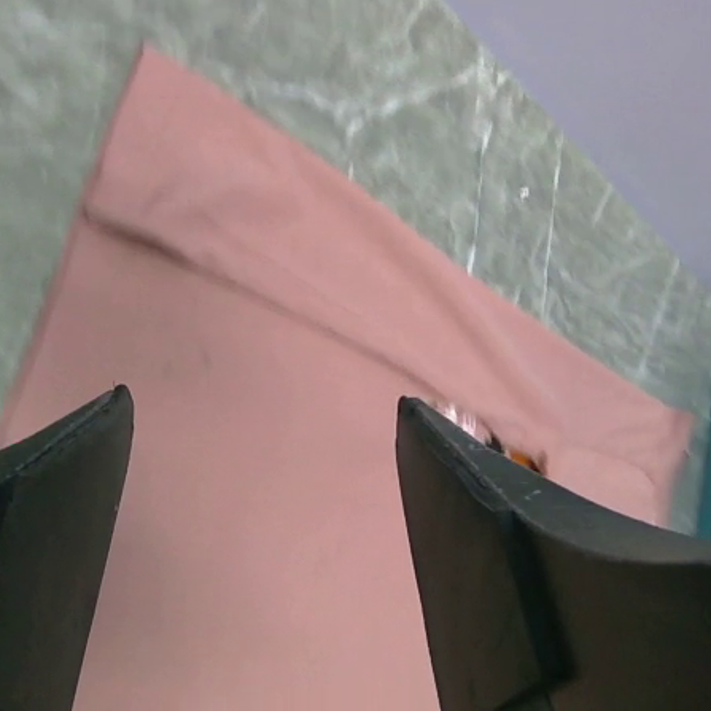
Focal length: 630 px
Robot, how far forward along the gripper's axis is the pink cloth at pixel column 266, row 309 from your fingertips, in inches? Roughly 6.6 inches.
